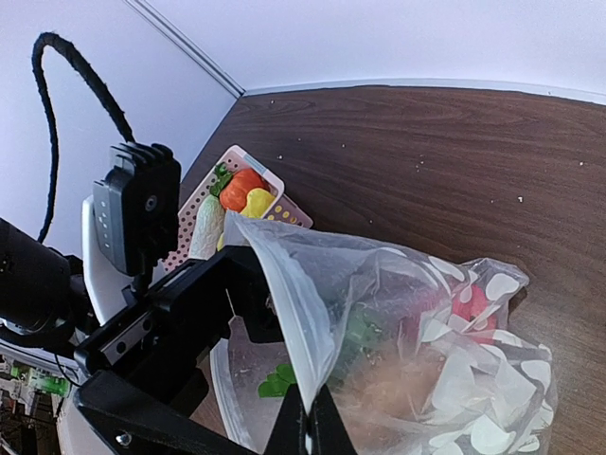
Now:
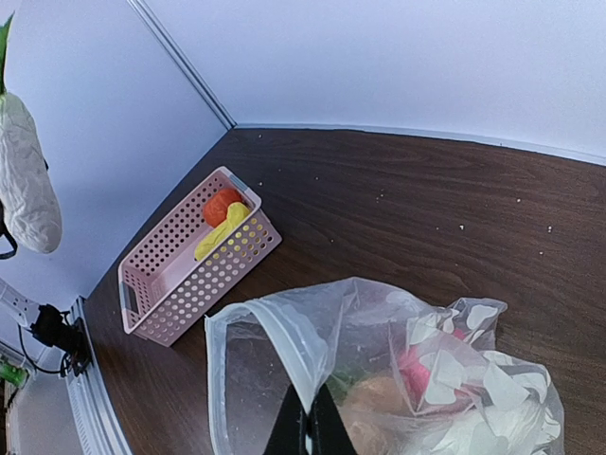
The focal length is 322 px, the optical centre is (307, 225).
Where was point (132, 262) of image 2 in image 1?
hidden
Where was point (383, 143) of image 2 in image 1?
[414, 98]
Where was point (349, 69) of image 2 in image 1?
[364, 18]
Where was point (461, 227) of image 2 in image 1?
[520, 198]
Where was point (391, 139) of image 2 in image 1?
[422, 93]
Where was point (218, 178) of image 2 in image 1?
[232, 159]
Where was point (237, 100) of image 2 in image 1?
[241, 66]
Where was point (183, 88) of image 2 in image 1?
[181, 63]
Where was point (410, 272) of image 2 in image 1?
[466, 257]
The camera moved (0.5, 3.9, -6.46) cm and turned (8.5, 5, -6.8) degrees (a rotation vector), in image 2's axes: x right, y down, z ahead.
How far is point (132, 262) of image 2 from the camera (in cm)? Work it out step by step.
In image 1: hidden, so can't triangulate
Depth ~ 57.3 cm
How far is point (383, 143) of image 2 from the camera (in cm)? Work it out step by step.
In image 1: (414, 98)
Lens distortion: too large to triangulate
Depth ~ 54.3 cm
